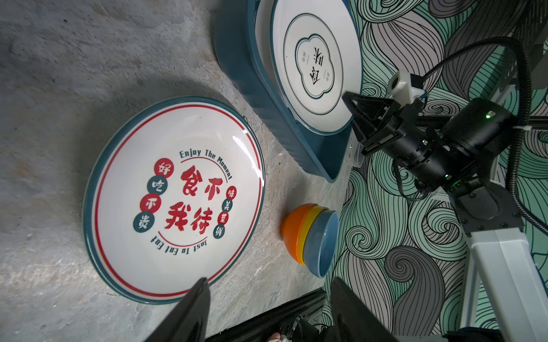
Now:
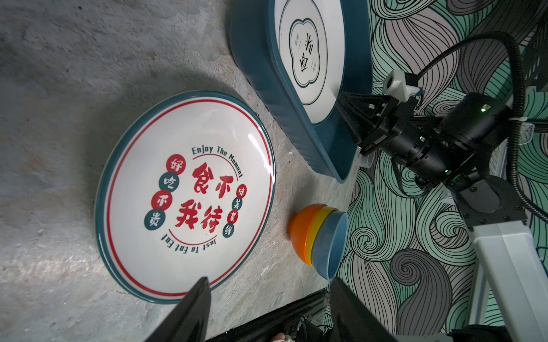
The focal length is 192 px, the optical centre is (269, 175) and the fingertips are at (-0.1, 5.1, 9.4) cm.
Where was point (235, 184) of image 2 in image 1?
[225, 186]
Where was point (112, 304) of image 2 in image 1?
[103, 306]
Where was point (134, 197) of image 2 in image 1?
[122, 200]
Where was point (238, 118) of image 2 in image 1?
[224, 122]
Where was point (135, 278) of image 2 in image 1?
[125, 279]
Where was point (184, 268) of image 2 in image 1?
[175, 269]
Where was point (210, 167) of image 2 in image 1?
[198, 169]
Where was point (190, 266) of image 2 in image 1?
[180, 267]
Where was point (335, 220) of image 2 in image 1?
[325, 219]
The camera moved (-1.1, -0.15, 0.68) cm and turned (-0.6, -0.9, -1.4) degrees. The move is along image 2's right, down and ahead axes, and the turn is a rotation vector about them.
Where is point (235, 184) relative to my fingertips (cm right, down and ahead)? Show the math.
Match in image 1: (225, 186)
Lens distortion: small
Corrected for the turn = (225, 186) rotated by (0.6, 0.9, 1.4) degrees = (228, 183)
Parallax in x = 228 - 235 = -7 px, too small to triangulate
Depth by eye: about 24.1 cm
Right of the camera = (x - centre x) * depth / focal length = (235 - 269) * 24.1 / 192 = -4.3 cm
Down from the camera = (y - centre y) * depth / focal length = (184 - 175) * 24.1 / 192 = 1.1 cm
From the fingertips = (right, down, depth) - fingertips = (-4.3, 1.1, 24.1) - (-0.1, 5.1, 9.4) = (-4.2, -4.0, 14.7) cm
Between the fingers? no
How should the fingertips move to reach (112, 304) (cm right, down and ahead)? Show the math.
Match in image 1: (103, 306)
Lens distortion: small
Corrected for the turn = (103, 306) rotated by (0.6, 0.9, 1.4) degrees = (106, 297)
Parallax in y = 297 - 304 = -7 px, too small to triangulate
Depth by eye: about 16.2 cm
Right of the camera: about -13.3 cm
Down from the camera: about 10.2 cm
From the fingertips = (right, down, depth) - fingertips = (-13.3, 10.2, 16.2) - (-0.1, 5.1, 9.4) = (-13.2, 5.1, 6.8) cm
Between the fingers? no
